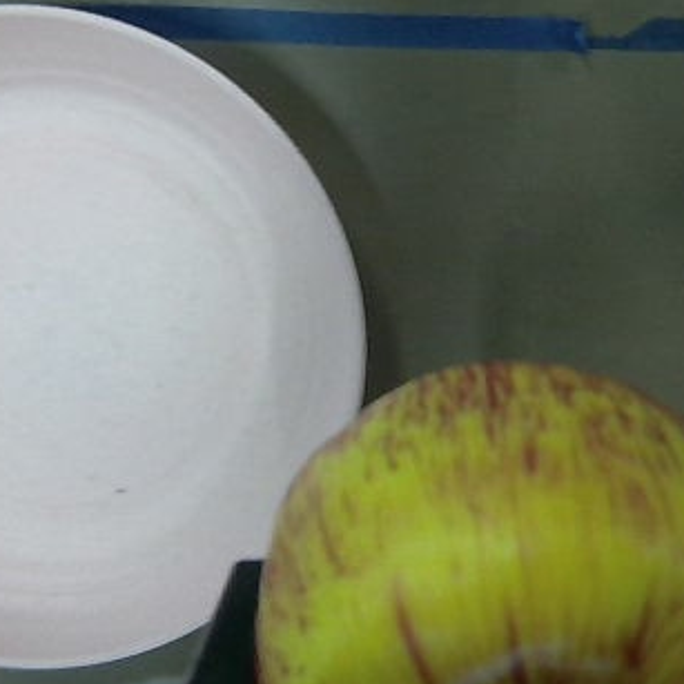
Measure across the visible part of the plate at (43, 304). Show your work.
True size ≈ 20.2 cm
Edges: (42, 7), (42, 667)
Apparent size = 667 − 7 = 660 px
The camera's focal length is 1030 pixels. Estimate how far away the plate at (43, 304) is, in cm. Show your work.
Distance from the camera = focal length × true size / apparent size = 1030 × 20.2 / 660 = 31.5 cm
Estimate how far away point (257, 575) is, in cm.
15.0
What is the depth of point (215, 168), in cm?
31.4
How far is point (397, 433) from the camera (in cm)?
13.7
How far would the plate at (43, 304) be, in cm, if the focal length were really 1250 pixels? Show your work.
Distance from the camera = focal length × true size / apparent size = 1250 × 20.2 / 660 = 38.3 cm
